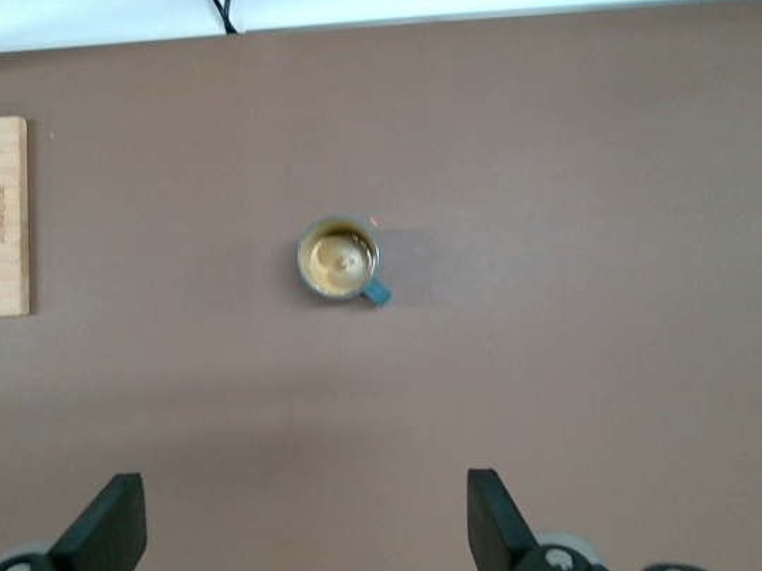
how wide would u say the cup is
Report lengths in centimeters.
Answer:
About 9.0cm, judging by the image.
